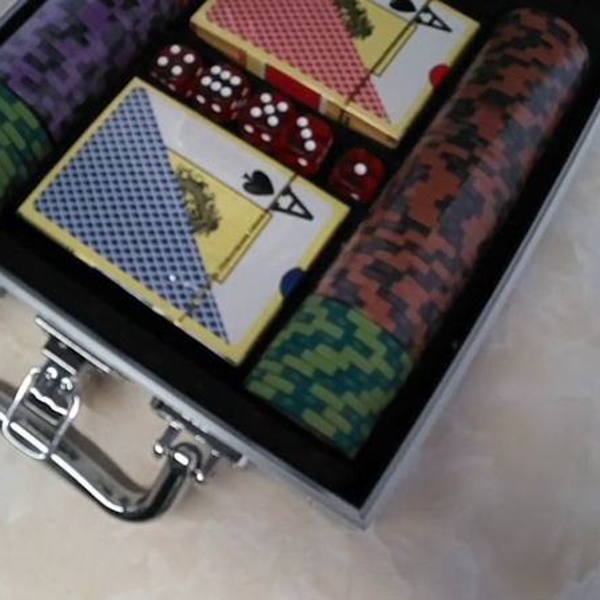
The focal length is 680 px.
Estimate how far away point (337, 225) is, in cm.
21.9
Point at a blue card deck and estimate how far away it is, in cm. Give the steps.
Pixel: (210, 230)
Edges: (128, 290), (235, 136)
Size in the image = √((235 - 128)² + (290 - 136)²) = 188 px
Physical size ≈ 6.4 cm
Depth = focal length · physical size / size in the image = 680 · 6.4 / 188 = 23.1 cm
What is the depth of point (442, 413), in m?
0.23
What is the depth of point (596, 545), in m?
0.22
